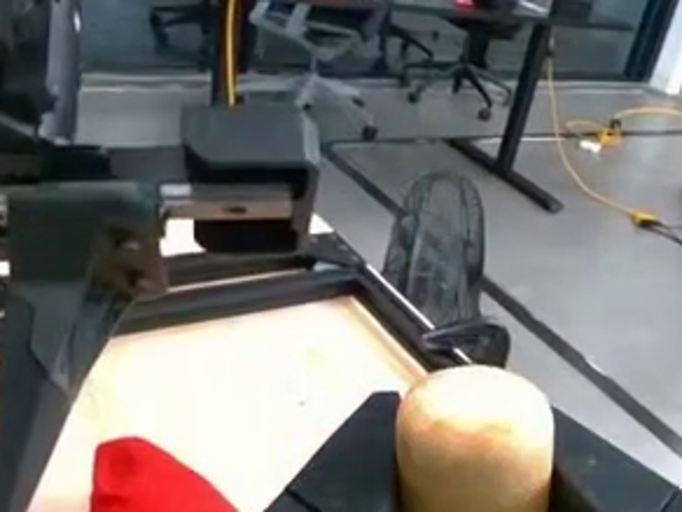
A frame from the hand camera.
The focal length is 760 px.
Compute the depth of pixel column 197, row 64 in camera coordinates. Approximately 391 cm.
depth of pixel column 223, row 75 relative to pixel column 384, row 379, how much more Approximately 187 cm.
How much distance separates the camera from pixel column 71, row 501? Approximately 44 cm.
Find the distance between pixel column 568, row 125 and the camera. Approximately 430 cm.
